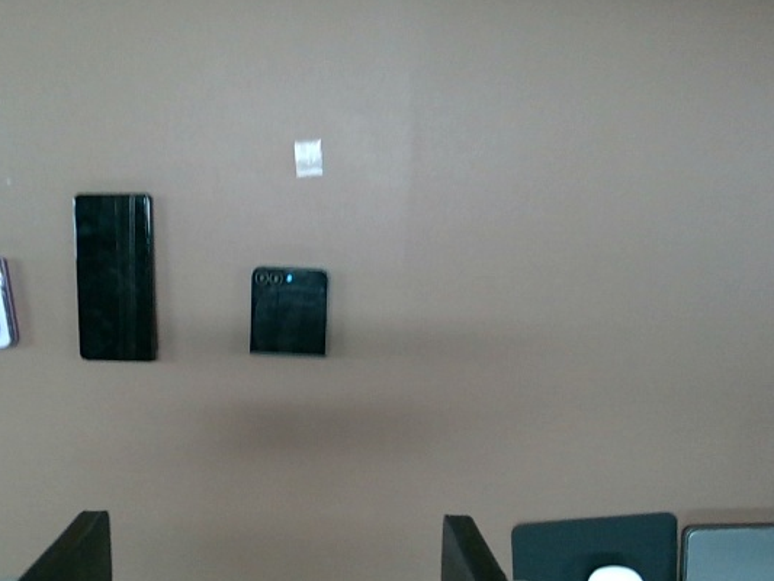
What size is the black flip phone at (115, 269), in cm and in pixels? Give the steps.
Real size ~ 15.3 cm
Opposite edges: (113, 195), (118, 359)
Size in the image = sqrt((118 - 113)**2 + (359 - 195)**2) = 164 px
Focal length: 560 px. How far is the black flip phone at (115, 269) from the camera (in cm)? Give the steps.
Depth = focal length * real size / size in the image = 560 * 15.3 / 164 = 52.2 cm
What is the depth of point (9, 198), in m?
0.52
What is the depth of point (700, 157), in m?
0.49
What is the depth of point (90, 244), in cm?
51.9
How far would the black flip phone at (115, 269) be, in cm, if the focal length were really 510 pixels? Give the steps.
Depth = focal length * real size / size in the image = 510 * 15.3 / 164 = 47.6 cm
